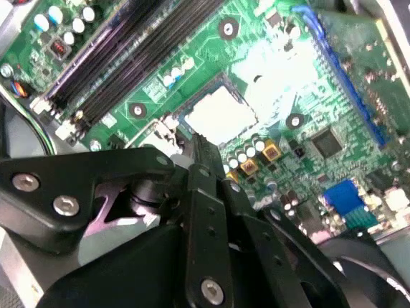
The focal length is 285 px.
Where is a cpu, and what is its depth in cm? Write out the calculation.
Pixel: (220, 115)
Endpoints: (202, 99), (238, 135)
Apparent size = √((238 - 202)² + (135 - 99)²) = 51 px
Physical size ≈ 3.5 cm
Distance = focal length · physical size / apparent size = 285 · 3.5 / 51 = 19.6 cm
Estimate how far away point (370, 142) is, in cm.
19.8
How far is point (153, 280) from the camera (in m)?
0.07
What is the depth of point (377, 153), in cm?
20.2
